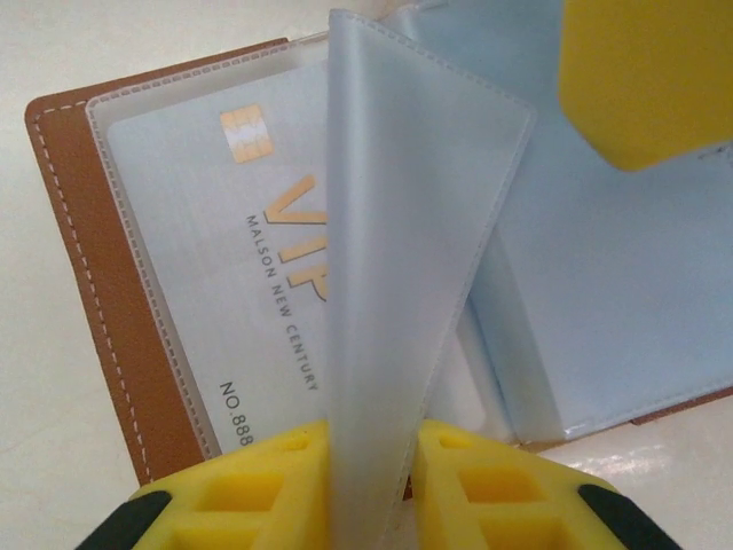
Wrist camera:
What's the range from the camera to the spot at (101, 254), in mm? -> About 94 mm.
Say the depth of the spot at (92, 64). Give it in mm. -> About 103 mm.
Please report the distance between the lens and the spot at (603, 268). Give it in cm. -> About 9.0 cm.
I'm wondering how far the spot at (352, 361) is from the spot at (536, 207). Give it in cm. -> About 4.8 cm.
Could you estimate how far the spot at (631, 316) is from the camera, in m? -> About 0.088 m.
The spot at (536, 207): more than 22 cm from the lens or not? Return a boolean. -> False
